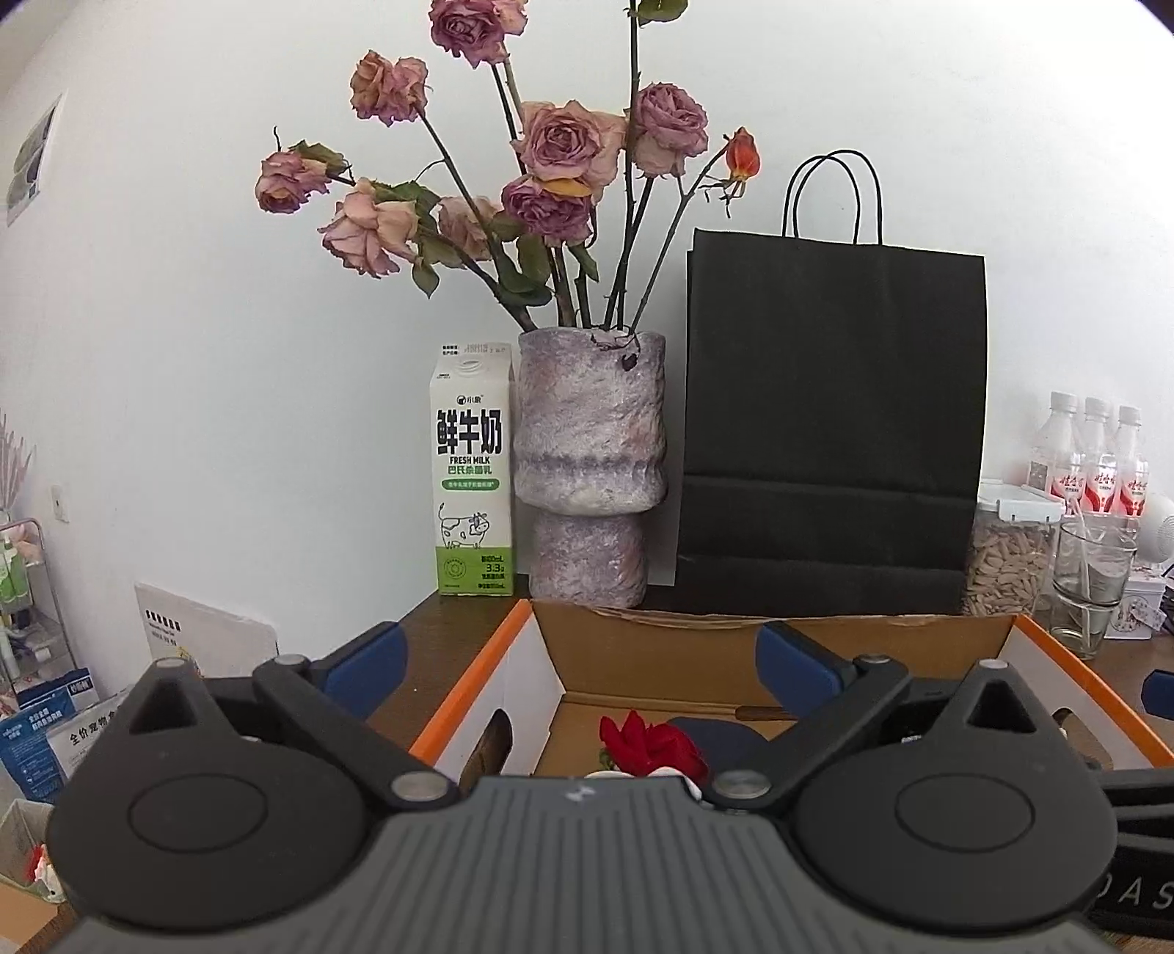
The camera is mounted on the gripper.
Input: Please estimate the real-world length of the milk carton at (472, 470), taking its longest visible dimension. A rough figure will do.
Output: 9in
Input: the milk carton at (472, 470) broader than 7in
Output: No
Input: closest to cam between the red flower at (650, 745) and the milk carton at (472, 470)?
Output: The red flower
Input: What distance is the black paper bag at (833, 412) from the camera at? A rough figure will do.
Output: 15in
